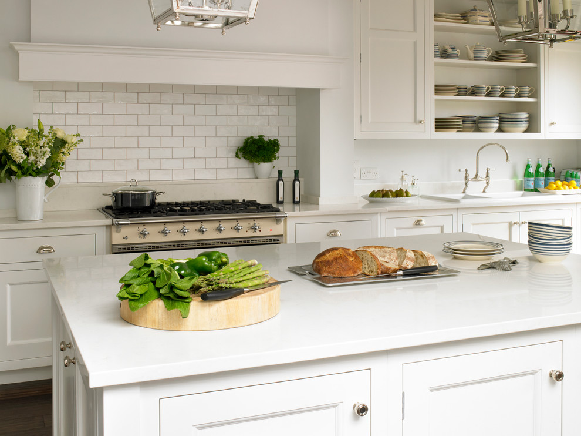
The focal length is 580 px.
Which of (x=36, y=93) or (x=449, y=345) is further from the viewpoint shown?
(x=36, y=93)

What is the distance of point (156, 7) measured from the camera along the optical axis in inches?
62.1

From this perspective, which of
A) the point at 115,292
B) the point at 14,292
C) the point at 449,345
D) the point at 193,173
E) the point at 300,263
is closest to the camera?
the point at 449,345

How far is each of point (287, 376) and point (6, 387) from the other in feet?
9.33

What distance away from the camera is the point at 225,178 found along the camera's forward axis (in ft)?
14.7

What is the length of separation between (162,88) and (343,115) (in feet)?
4.44

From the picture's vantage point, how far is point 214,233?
12.1 ft

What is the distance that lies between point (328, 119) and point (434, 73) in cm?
125

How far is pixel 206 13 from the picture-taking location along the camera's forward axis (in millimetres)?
1539

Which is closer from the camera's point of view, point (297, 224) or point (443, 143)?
point (297, 224)

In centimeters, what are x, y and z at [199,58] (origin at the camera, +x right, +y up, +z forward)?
(-61, 107, 385)

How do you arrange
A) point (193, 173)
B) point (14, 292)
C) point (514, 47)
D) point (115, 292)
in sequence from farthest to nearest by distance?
point (514, 47) → point (193, 173) → point (14, 292) → point (115, 292)

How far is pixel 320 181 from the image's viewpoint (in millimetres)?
4309

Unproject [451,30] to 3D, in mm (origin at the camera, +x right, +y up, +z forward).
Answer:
(1355, 1582, 4859)

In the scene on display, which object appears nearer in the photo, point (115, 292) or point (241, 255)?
point (115, 292)

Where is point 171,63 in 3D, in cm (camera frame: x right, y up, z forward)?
(-78, 101, 379)

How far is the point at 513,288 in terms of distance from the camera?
71.0 inches

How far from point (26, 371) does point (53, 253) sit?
78 cm

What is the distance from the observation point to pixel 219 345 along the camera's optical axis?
129 centimetres

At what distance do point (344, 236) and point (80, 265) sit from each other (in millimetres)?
2175

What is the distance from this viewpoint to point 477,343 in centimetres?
149

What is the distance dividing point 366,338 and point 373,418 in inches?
8.8

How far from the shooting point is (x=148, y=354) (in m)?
1.24
